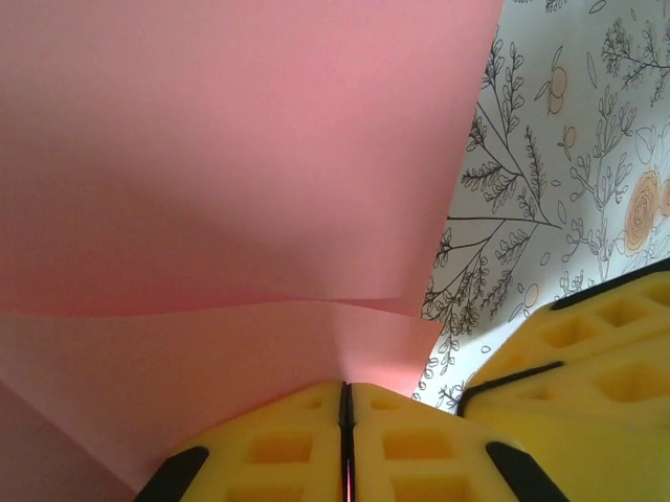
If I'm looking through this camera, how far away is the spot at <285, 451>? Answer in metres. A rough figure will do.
I'd say 0.07 metres.
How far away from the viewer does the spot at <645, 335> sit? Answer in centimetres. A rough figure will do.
Around 8 centimetres.
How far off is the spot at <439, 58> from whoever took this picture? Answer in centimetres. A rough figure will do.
The spot at <439, 58> sits about 9 centimetres away.
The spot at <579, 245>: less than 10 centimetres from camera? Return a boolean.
False
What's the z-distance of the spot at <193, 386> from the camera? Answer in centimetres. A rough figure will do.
The spot at <193, 386> sits about 7 centimetres away.
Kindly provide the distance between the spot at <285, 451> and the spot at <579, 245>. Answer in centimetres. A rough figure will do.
Approximately 14 centimetres.
